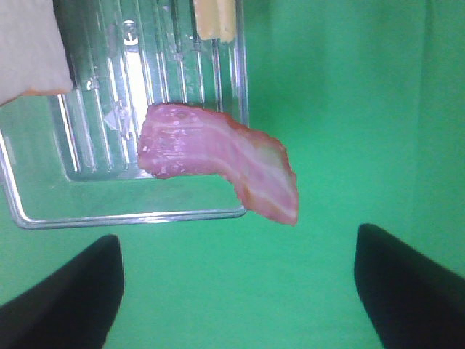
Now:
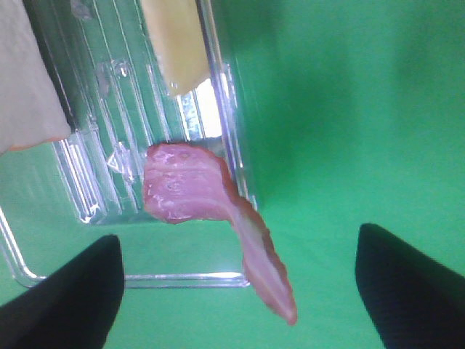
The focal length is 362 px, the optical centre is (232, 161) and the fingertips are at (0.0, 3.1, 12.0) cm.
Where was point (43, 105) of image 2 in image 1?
[54, 56]
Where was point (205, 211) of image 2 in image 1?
[196, 166]
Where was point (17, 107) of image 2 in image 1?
[36, 54]
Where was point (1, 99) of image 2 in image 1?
[24, 43]
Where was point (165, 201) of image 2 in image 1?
[158, 157]
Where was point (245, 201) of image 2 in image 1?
[260, 133]
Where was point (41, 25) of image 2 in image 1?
out of view
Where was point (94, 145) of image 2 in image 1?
[93, 102]
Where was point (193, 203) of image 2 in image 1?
[186, 159]
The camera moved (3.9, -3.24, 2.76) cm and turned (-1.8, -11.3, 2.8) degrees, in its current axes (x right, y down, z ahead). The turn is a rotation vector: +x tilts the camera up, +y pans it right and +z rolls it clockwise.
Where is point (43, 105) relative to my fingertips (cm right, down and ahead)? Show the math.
Same point in image 1: (54, 56)
Lens distortion: small
With the camera's turn undone = (54, 56) rotated by (1.8, 11.3, -2.8) degrees = (130, 58)
Disparity in x = 130 - 43 = 87 px
Pixels from centre = 130 - 232 = -102 px
Depth = (focal length * move right - pixels from centre * move ahead) / disparity = (362 * 3.9 - (-102) * 2.76) / 87 = (1411.8 - (-281.52)) / 87 = 1693.32 / 87 = 19.5 cm
Right of the camera = (x - centre x) * depth / focal length = (43 - 232) * 19.5 / 362 = -10.2 cm
Down from the camera = (y - centre y) * depth / focal length = (105 - 161) * 19.5 / 362 = -3.0 cm
From the fingertips = (right, down, depth) - fingertips = (-10.2, -3.0, 19.5) - (0.0, 3.1, 12.0) = (-10.2, -6.1, 7.5) cm
Would closing now pinch that exact spot? no
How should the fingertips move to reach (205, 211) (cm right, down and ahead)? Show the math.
Same point in image 1: (196, 166)
Lens distortion: small
With the camera's turn undone = (196, 166) rotated by (1.8, 11.3, -2.8) degrees = (268, 155)
Disparity in x = 268 - 205 = 63 px
Pixels from centre = 268 - 232 = 36 px
Depth = (focal length * move right - pixels from centre * move ahead) / disparity = (362 * 3.9 - 36 * 2.76) / 63 = (1411.8 - 99.36) / 63 = 1312.44 / 63 = 20.8 cm
Right of the camera = (x - centre x) * depth / focal length = (205 - 232) * 20.8 / 362 = -1.6 cm
Down from the camera = (y - centre y) * depth / focal length = (211 - 161) * 20.8 / 362 = 2.9 cm
From the fingertips = (right, down, depth) - fingertips = (-1.6, 2.9, 20.8) - (0.0, 3.1, 12.0) = (-1.6, -0.2, 8.8) cm
Would closing now pinch that exact spot? no
